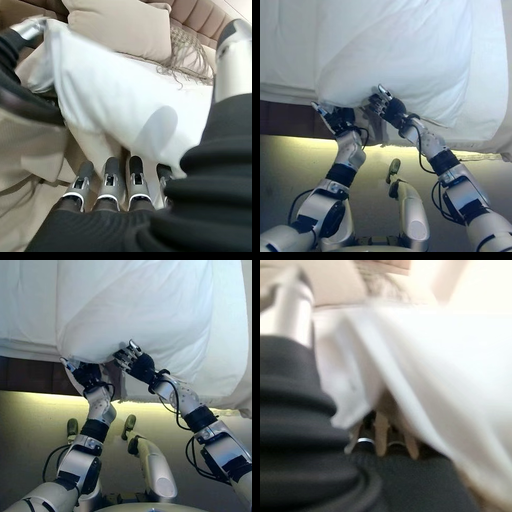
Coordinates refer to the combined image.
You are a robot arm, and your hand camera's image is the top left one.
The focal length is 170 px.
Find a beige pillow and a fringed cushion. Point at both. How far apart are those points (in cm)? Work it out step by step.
Beige pillow: pixel (119, 28), depth ~ 79.9 cm
Fringed cushion: pixel (189, 64), depth ~ 104.8 cm
Difference across the image ~ 42.7 cm
Depth difference = 104.8 - 79.9 = 24.9 cm
Distance = sqrt(difference across the image**2 + depth difference**2) = sqrt(42.7**2 + 24.9**2) = 49.4 cm
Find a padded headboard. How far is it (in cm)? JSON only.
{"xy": [191, 8], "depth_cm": 121.1}
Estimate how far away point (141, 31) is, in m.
0.872
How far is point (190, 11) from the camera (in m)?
1.222
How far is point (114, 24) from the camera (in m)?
0.782
